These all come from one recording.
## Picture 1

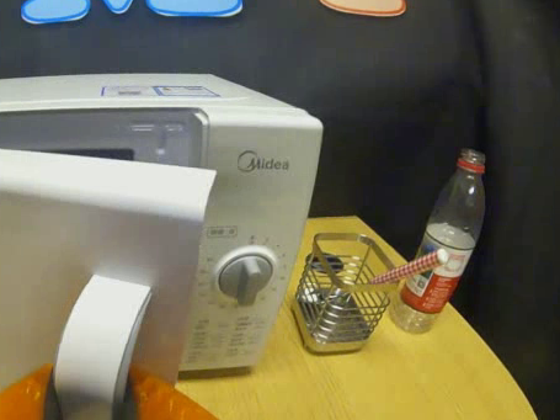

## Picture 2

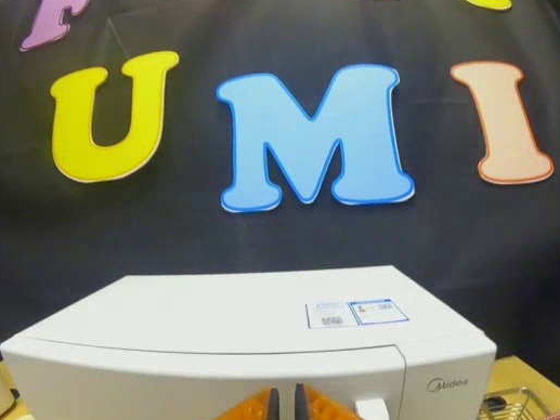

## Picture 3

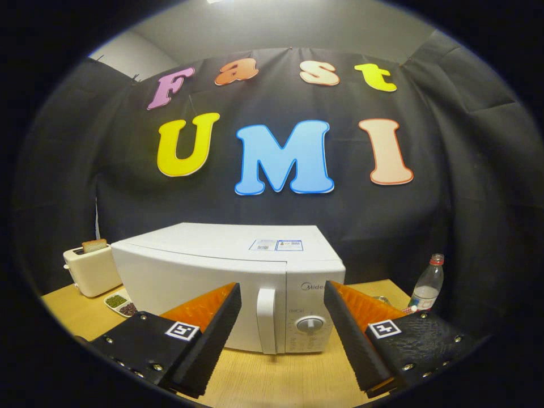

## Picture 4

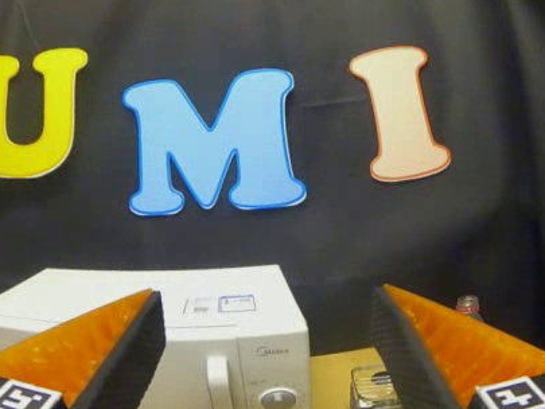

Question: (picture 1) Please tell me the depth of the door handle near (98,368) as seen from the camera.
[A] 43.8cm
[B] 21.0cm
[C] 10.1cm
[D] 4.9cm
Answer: C

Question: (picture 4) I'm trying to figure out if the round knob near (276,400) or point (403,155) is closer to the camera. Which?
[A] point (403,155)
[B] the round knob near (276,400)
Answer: B

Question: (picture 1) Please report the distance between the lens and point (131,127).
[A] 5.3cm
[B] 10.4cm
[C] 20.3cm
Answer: C

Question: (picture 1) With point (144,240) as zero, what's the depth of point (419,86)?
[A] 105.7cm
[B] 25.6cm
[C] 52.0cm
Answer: C

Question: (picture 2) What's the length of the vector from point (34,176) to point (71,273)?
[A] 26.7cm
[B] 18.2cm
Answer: A

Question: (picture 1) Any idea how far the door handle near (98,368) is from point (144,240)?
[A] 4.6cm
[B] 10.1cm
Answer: A

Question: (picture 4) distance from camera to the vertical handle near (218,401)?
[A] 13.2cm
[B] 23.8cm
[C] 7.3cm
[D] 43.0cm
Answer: D

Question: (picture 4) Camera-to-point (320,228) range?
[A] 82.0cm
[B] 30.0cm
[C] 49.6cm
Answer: A

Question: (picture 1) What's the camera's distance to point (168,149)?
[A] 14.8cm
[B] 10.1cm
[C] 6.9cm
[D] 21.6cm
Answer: D

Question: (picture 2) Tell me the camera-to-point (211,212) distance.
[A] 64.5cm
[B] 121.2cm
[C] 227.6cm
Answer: A

